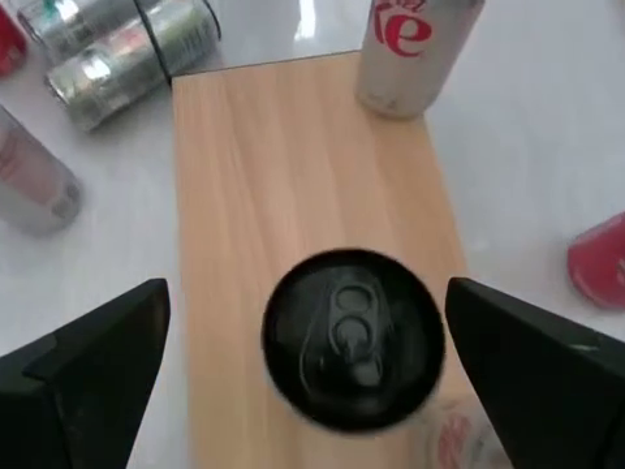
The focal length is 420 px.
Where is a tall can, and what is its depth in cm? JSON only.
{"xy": [417, 28], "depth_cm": 24.2}
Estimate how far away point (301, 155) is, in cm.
32.1
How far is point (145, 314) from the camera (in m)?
0.086
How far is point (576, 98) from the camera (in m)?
0.375
